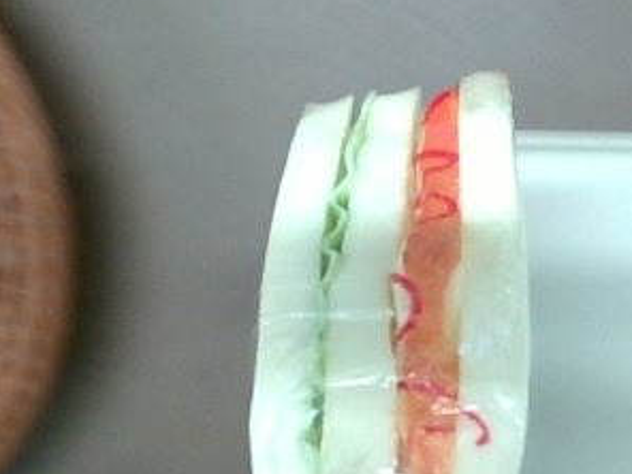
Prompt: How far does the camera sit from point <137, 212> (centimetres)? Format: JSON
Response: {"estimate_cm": 38.5}

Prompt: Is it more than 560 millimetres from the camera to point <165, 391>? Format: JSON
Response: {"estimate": false}

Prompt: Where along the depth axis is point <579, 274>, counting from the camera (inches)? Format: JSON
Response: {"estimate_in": 13.8}

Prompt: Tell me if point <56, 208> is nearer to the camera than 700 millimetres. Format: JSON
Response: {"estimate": true}

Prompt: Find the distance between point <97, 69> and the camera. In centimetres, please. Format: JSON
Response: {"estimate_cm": 38.0}

